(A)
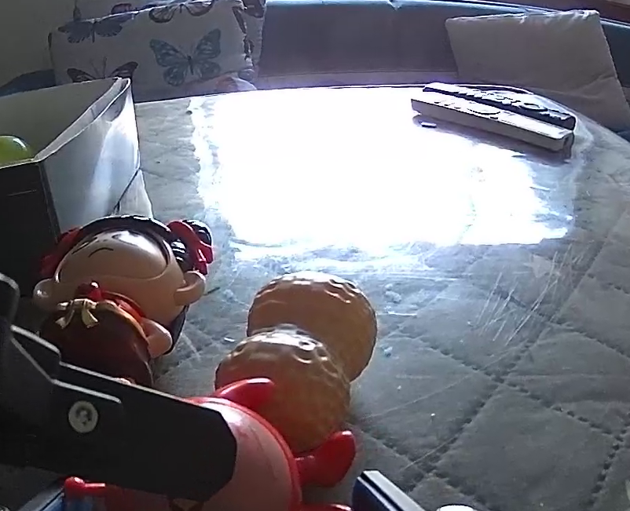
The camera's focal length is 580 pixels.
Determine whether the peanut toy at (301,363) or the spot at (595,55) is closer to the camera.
peanut toy at (301,363)

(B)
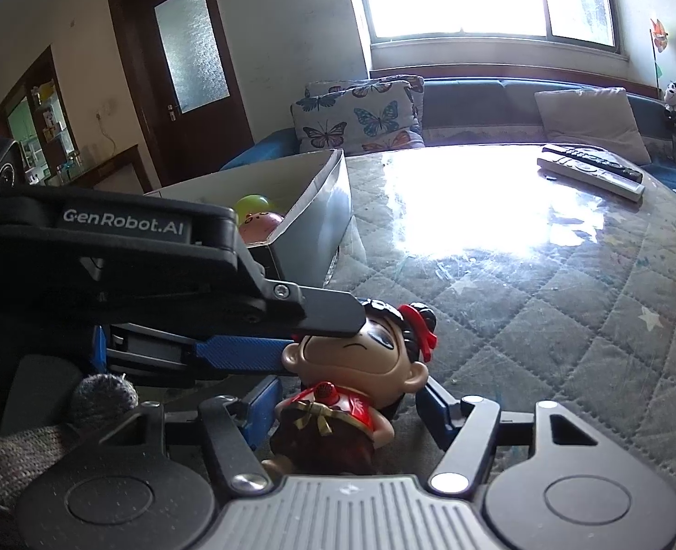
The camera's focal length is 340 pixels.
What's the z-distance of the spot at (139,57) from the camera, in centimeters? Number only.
181.6

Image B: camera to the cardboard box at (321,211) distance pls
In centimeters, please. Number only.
24.5

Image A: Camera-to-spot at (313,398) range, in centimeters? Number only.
15.9

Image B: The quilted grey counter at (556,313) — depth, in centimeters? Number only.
18.4

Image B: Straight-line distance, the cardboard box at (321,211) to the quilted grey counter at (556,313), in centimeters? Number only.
17.5

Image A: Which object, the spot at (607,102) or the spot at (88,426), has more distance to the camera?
spot at (607,102)

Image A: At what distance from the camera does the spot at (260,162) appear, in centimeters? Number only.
42.6

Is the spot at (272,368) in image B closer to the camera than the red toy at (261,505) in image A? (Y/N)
N

